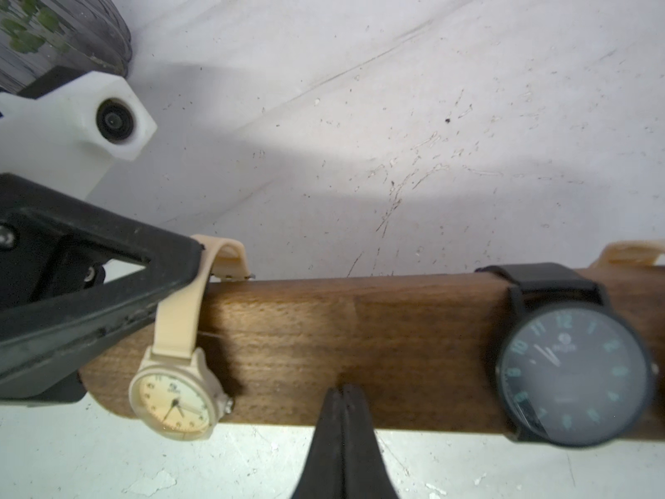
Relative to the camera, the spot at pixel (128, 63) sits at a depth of 24.2 cm.
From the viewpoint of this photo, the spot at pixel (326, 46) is 20.8 cm away.
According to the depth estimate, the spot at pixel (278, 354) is 10.1 cm from the camera.
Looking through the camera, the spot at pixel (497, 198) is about 17.2 cm away.
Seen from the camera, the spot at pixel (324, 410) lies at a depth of 8.3 cm.
